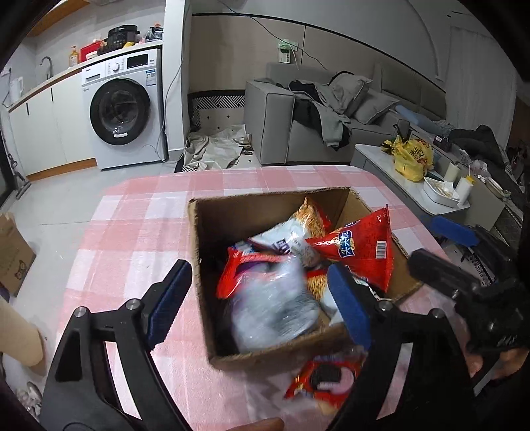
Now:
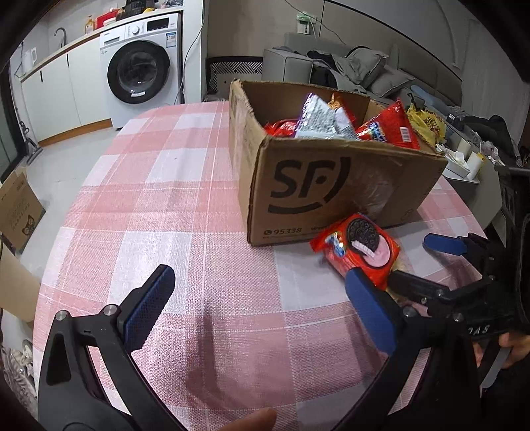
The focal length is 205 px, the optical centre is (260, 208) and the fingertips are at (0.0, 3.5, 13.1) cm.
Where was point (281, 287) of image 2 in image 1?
[250, 410]
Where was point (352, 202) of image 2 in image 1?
[316, 343]
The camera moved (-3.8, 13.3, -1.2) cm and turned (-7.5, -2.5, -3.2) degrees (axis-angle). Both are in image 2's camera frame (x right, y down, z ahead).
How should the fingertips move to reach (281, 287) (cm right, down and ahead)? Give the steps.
Same point in image 1: (250, 410)
Lens distortion: too large to triangulate
Estimated depth ≈ 19.4 cm
Right of the camera ≈ 2.1 cm
Down from the camera ≈ 7.9 cm
Offset = (right, down, depth) - fingertips = (2.1, 7.9, 19.4) - (0.0, 3.5, 13.1) = (2.1, 4.4, 6.3) cm
Would the fingertips close on that exact spot? no
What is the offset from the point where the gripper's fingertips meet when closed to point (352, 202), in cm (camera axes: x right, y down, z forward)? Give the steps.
Same point in image 1: (316, 343)
Lens distortion: too large to triangulate
Estimated depth ≈ 19.3 cm
Right of the camera ≈ 9.3 cm
Down from the camera ≈ -0.6 cm
Offset = (right, down, depth) - fingertips = (9.3, -0.6, 19.3) - (0.0, 3.5, 13.1) = (9.3, -4.1, 6.2) cm
Would the fingertips close on that exact spot? no
